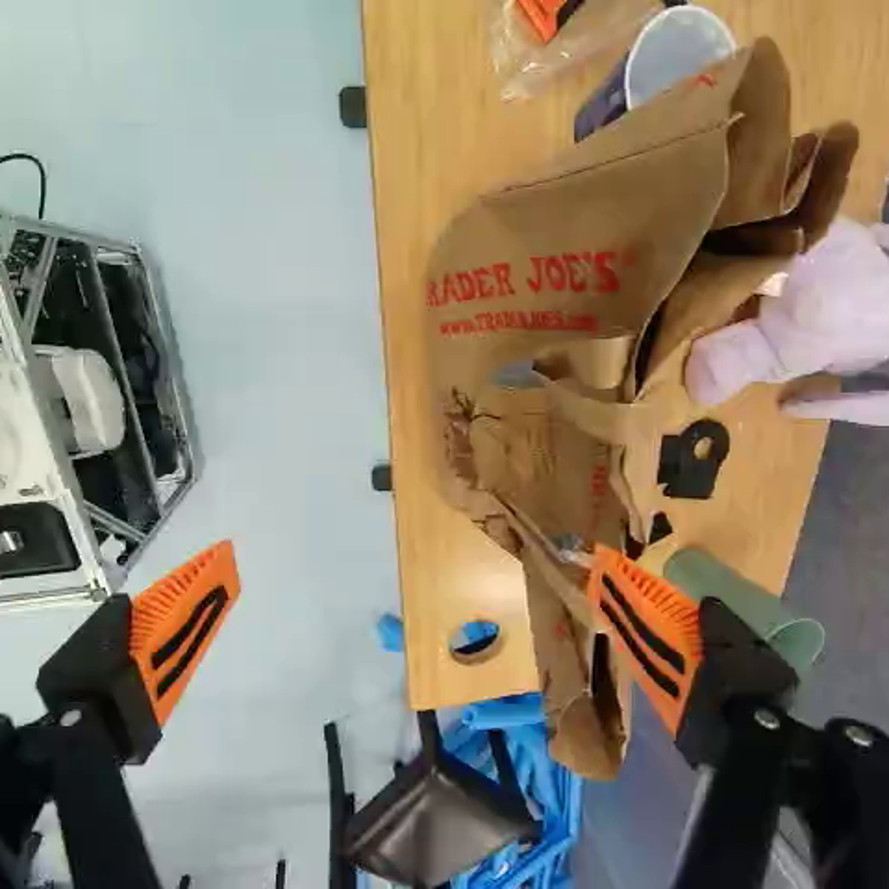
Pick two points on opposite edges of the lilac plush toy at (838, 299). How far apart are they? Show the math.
Real size ≈ 21.1 cm
Edge pixels: (834, 418), (841, 220)
Size in pixels = √((841 − 834)² + (418 − 220)²) = 198 px
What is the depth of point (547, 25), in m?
0.390
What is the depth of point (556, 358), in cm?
24.8
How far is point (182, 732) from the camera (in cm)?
143.1
